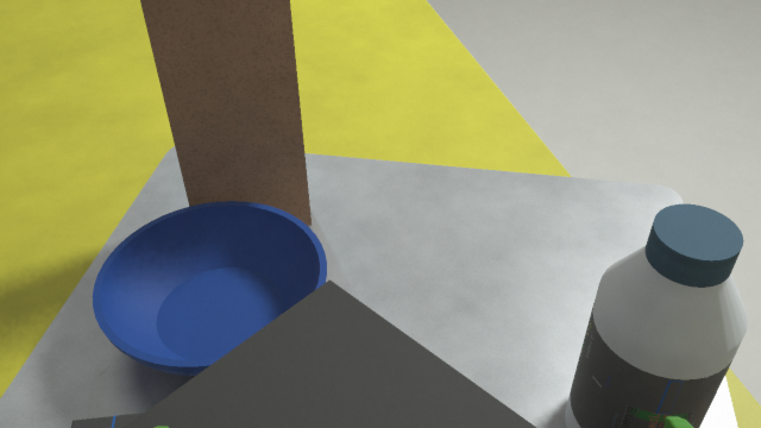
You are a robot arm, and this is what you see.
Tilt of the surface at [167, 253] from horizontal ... 50°
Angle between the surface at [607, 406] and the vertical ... 0°
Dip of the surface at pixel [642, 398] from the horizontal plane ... 90°
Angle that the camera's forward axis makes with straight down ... 50°
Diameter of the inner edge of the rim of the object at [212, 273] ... 109 millimetres
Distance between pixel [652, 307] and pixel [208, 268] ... 246 millimetres
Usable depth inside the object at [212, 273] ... 29 millimetres
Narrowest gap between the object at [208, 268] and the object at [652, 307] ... 124 millimetres
